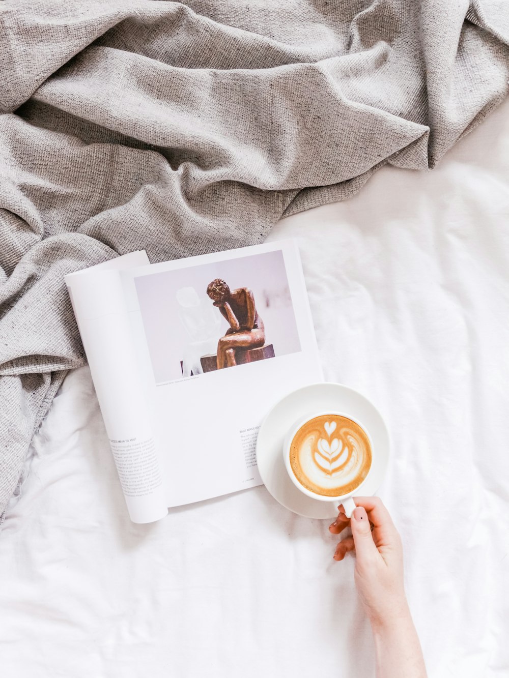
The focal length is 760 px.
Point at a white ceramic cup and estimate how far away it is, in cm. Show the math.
Pixel: (303, 490)
Opposite edges: (305, 417), (349, 517)
Size in the image = sqrt((349 - 305)**2 + (517 - 417)**2) = 109 px
Actual size ~ 11.6 cm
Distance from the camera = focal length * actual size / size in the image = 760 * 11.6 / 109 = 80.9 cm
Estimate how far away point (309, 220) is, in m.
0.887
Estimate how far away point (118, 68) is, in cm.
83.3
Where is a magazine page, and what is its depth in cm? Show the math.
Pixel: (119, 382)
Opposite edges: (94, 266), (149, 521)
Size in the image = sqrt((149 - 94)**2 + (521 - 266)**2) = 261 px
Actual size ~ 28.1 cm
Distance from the camera = focal length * actual size / size in the image = 760 * 28.1 / 261 = 81.8 cm
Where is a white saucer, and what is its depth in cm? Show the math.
Pixel: (299, 411)
Opposite edges: (266, 485), (368, 400)
Size in the image = sqrt((368 - 266)**2 + (485 - 400)**2) = 133 px
Actual size ~ 14.8 cm
Distance from the camera = focal length * actual size / size in the image = 760 * 14.8 / 133 = 84.6 cm
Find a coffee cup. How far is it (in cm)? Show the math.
Pixel: (329, 456)
Opposite edges: (311, 414), (351, 514)
Size in the image = sqrt((351 - 311)**2 + (514 - 414)**2) = 108 px
Actual size ~ 11.6 cm
Distance from the camera = focal length * actual size / size in the image = 760 * 11.6 / 108 = 81.6 cm
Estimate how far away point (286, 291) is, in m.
0.870
